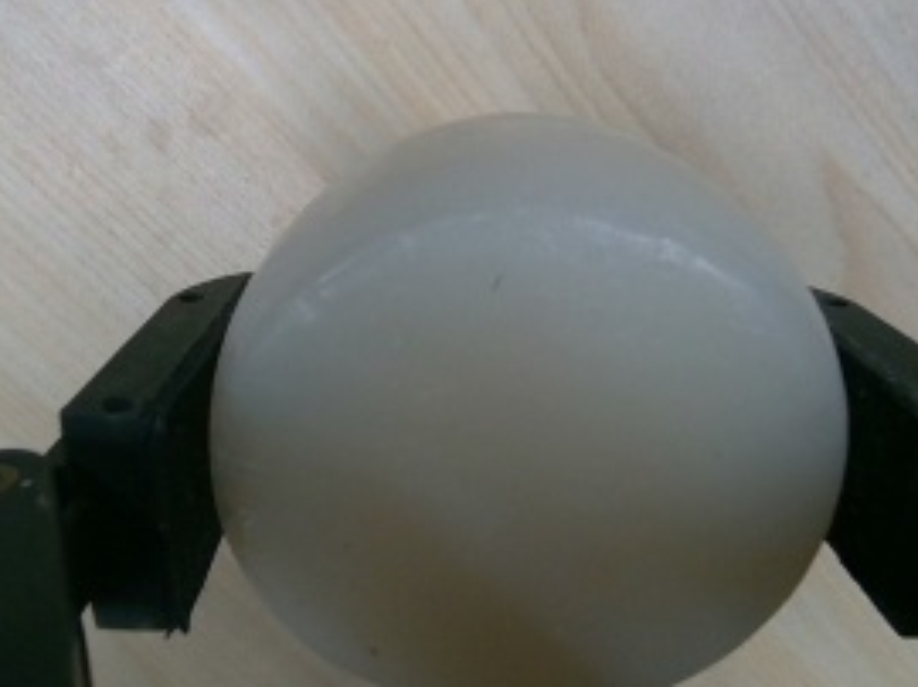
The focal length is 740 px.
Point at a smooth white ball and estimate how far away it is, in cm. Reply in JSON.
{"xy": [532, 389], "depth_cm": 6.8}
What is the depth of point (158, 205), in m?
0.143
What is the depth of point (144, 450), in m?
0.066
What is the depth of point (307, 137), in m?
0.138
